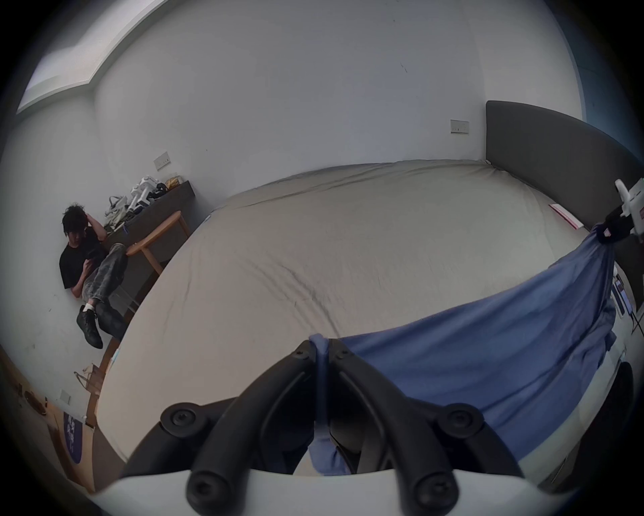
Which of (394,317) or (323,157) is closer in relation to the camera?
(394,317)

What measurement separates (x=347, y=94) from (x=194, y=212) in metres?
1.428

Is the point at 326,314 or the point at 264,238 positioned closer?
the point at 326,314

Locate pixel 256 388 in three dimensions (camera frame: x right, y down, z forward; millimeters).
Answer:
(-26, 51, 61)

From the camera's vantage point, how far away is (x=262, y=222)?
74.2cm

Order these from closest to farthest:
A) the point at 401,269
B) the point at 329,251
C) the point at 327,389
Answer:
1. the point at 327,389
2. the point at 401,269
3. the point at 329,251

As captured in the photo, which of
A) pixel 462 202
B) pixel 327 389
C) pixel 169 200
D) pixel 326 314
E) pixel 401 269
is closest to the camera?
pixel 327 389

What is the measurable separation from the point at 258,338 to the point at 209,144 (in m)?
1.311

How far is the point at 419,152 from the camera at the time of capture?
3.454 ft

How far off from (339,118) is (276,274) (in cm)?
102.9

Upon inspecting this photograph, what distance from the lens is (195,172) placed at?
3.647 feet

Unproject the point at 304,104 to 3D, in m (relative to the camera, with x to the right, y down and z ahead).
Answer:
(-0.107, -0.914, 0.890)

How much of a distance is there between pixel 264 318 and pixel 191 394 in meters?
0.231

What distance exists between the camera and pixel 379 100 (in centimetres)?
86.0

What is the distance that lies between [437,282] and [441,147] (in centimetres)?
120.9

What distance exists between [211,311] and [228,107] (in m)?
1.211

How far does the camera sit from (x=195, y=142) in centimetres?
97.4

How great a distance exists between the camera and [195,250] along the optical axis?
707 millimetres

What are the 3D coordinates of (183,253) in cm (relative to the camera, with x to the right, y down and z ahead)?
(-62.9, -2.4, 71.7)

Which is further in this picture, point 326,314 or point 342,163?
point 342,163

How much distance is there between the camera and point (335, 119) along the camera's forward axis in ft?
3.115

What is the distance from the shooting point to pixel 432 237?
1.530ft

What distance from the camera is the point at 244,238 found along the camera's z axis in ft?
2.200
